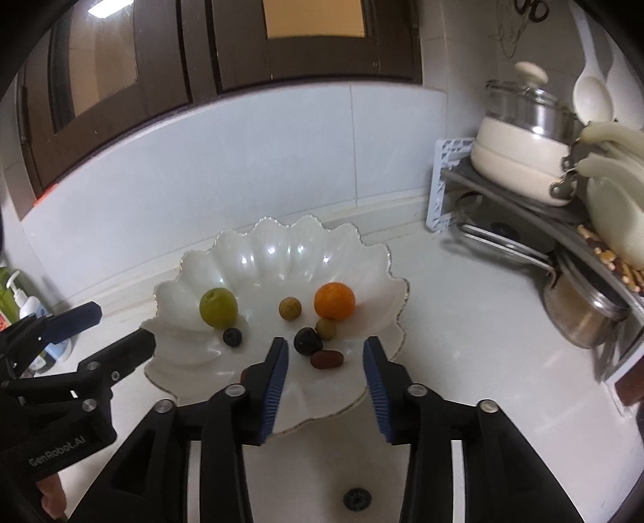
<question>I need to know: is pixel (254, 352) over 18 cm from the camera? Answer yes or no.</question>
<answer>yes</answer>
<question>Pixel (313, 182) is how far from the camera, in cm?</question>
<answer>Estimated at 34.6 cm.</answer>
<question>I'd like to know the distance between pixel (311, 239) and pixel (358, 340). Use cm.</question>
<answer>The distance is about 15.4 cm.</answer>
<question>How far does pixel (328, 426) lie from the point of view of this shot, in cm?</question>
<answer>19.8 cm.</answer>
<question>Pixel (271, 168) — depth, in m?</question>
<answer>0.311 m from the camera.</answer>
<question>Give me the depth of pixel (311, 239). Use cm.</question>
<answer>About 33.3 cm from the camera.</answer>
